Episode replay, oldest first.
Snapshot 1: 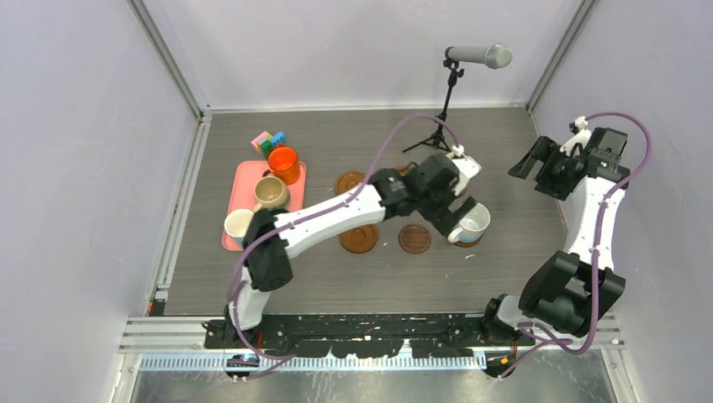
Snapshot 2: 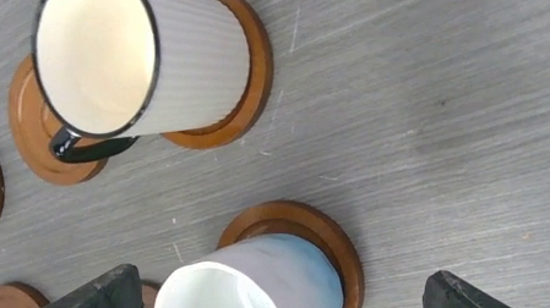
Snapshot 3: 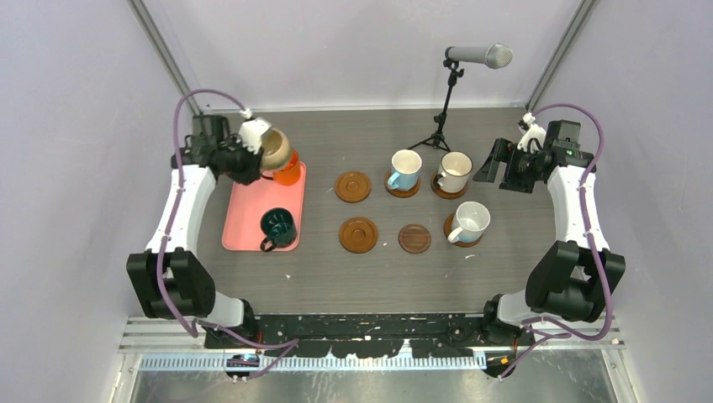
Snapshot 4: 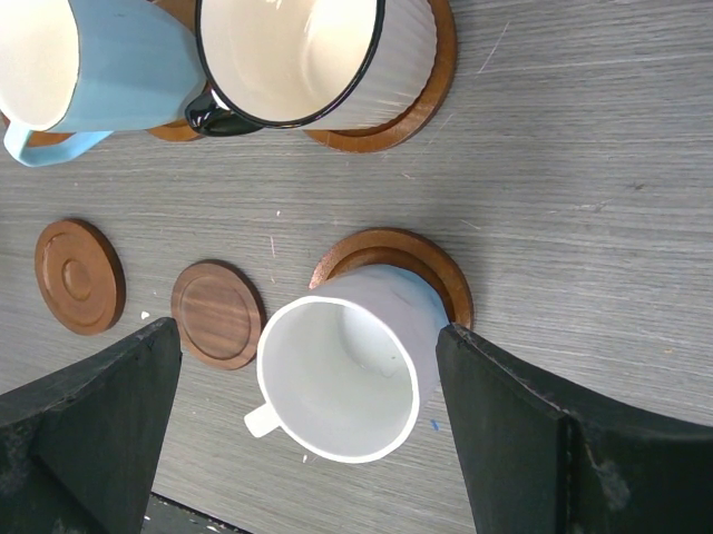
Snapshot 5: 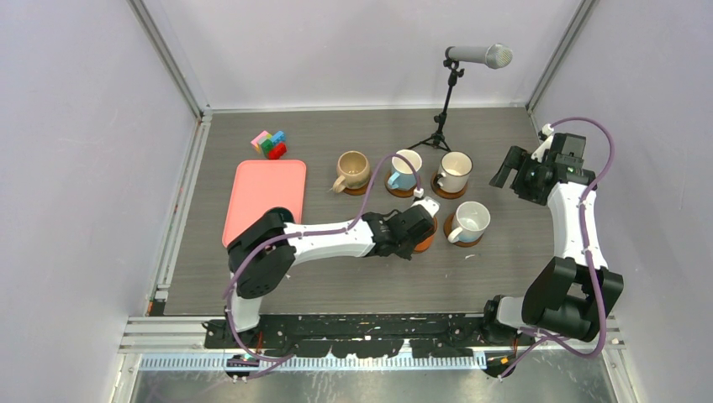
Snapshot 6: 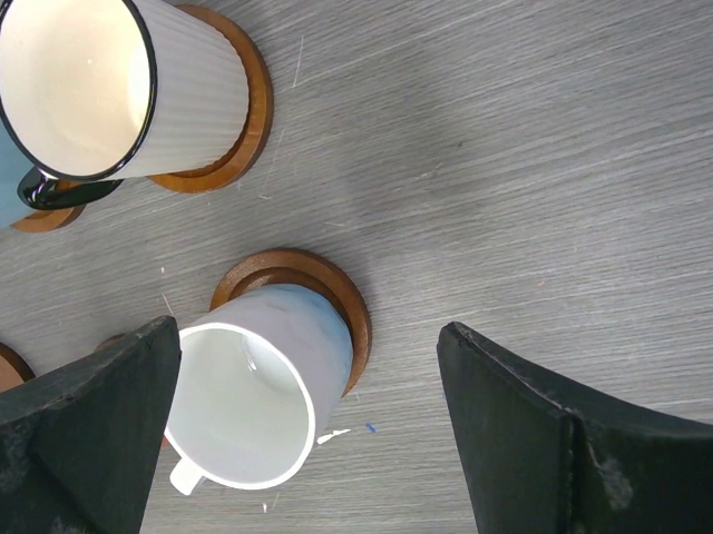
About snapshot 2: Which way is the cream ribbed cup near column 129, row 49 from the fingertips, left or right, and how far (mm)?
Left: 102mm.
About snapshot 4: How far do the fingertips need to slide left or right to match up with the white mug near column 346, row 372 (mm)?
Right: 23mm.
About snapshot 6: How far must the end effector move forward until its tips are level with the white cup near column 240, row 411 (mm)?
36mm.
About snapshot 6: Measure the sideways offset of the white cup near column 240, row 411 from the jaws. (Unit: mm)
Left: 41mm.
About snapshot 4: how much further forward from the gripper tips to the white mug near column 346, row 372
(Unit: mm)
70mm.
